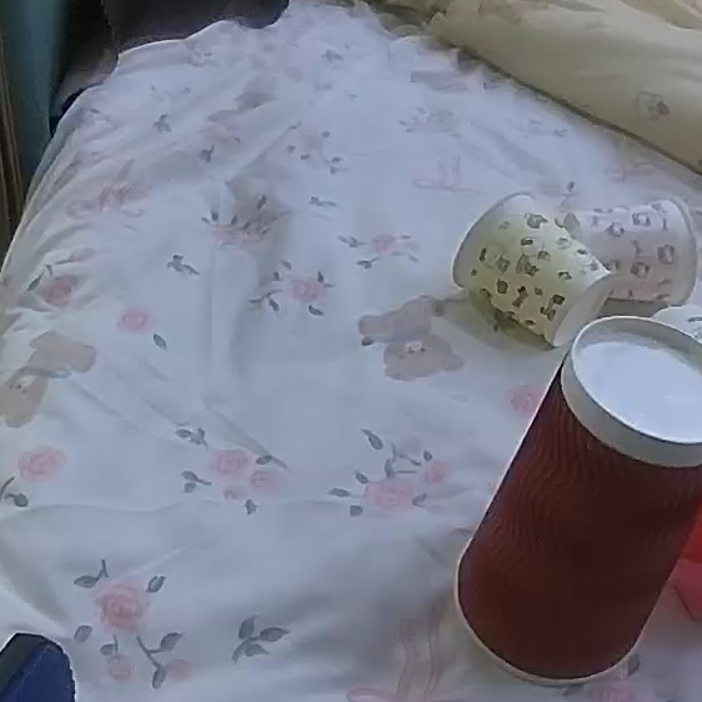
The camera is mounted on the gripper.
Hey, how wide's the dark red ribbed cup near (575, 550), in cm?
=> 6.4 centimetres or so.
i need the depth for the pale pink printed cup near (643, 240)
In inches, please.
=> It's about 17.1 inches away.
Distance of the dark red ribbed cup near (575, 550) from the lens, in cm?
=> About 24.5 centimetres.
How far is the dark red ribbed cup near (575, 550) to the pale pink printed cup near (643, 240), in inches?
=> 10.2 inches or so.
